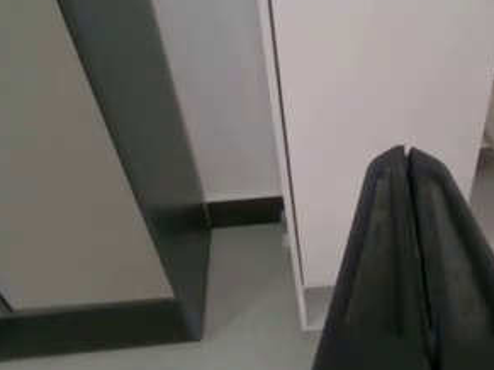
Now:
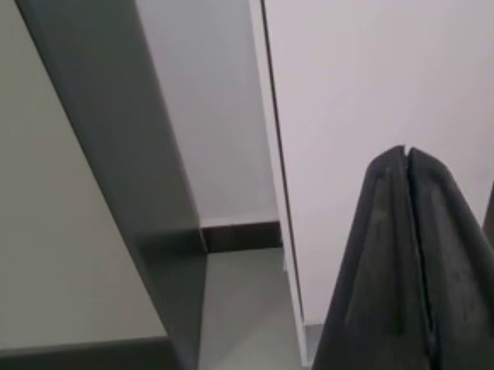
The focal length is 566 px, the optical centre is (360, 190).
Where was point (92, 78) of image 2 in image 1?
[108, 45]
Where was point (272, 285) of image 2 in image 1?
[274, 259]
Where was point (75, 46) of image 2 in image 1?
[94, 13]
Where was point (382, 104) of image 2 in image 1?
[374, 67]
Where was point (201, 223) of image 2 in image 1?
[205, 198]
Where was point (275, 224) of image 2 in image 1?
[278, 199]
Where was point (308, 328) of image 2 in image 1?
[308, 292]
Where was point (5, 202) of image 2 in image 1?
[28, 160]
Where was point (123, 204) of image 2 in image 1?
[135, 164]
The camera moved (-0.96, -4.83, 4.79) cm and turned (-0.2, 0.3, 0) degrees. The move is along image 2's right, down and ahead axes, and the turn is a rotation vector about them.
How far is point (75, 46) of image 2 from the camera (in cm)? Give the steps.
Same point in image 1: (94, 13)
Lens distortion: small
With the camera's turn undone = (94, 13) rotated by (0.2, -0.3, 0) degrees = (90, 10)
Shift in y = 10 - 46 = -36 px
Pixels from centre = 10 - 190 = -180 px
Depth = (focal length * move down - pixels from centre * move ahead) / shift = (566 * (-4.83) - (-180) * 4.79) / (-36) = (-2733.78 - (-862.2)) / (-36) = -1871.58 / (-36) = 52.0 cm
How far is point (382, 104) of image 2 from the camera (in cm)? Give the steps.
Same point in image 1: (374, 67)
Lens distortion: small
With the camera's turn undone = (374, 67) rotated by (0.2, -0.3, 0) degrees = (371, 65)
Shift in y = 65 - 104 = -39 px
Pixels from centre = 65 - 190 = -125 px
Depth = (focal length * move down - pixels from centre * move ahead) / shift = (566 * (-4.83) - (-125) * 4.79) / (-39) = (-2733.78 - (-598.75)) / (-39) = -2135.03 / (-39) = 54.7 cm
